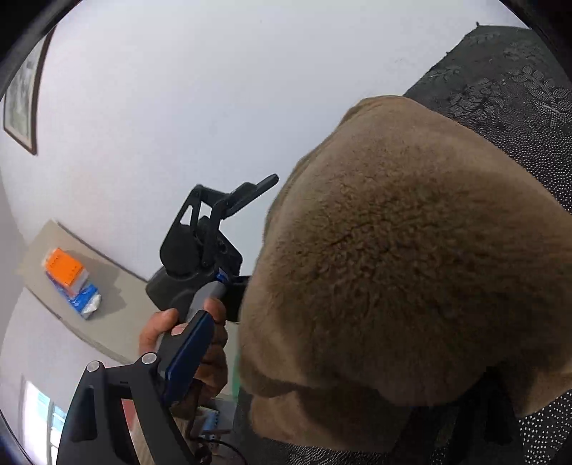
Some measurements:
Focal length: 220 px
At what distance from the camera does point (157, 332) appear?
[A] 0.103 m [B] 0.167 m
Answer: B
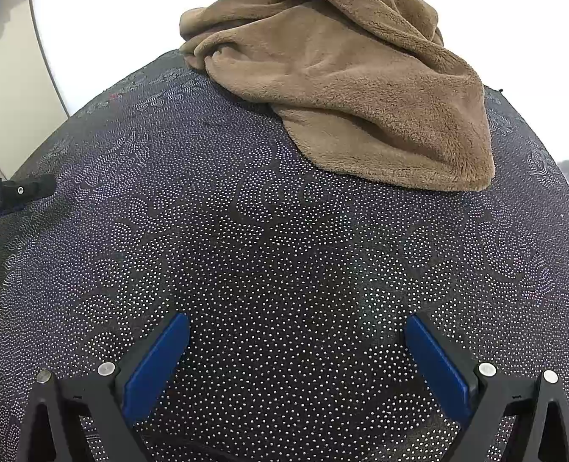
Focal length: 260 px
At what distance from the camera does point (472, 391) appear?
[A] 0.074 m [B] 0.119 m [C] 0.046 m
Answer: C
